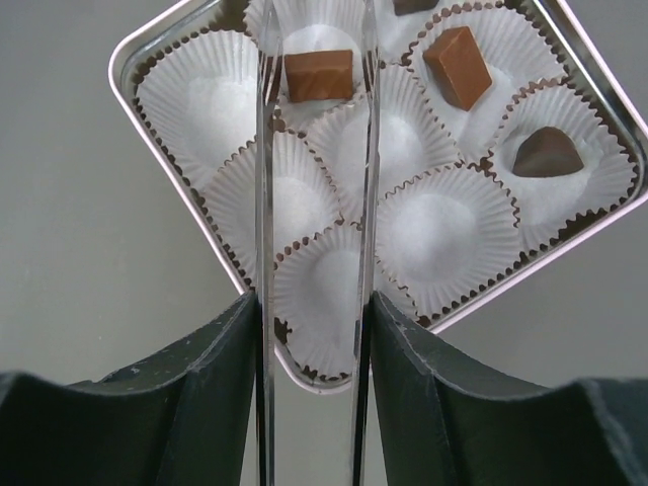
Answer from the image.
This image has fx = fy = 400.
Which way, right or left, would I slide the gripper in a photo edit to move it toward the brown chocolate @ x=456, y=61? Right
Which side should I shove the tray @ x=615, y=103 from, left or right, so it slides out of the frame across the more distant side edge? Right
